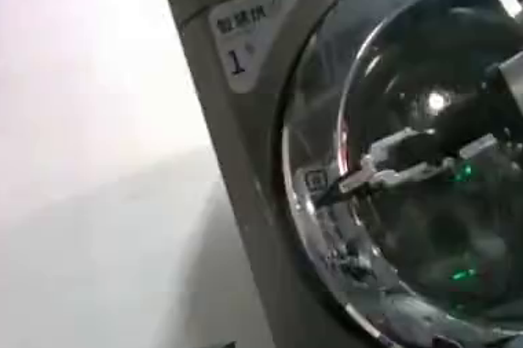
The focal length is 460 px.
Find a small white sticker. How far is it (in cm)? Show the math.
Pixel: (248, 19)
Edges: (210, 11), (273, 42)
Span in the image = √((273 − 210)² + (42 − 11)²) = 70 px
True span ≈ 9.8 cm
Distance = focal length × true span ÷ span in the image = 460 × 9.8 ÷ 70 = 64.4 cm
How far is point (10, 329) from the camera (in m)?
1.378
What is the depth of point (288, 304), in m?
0.605
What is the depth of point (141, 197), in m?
1.483
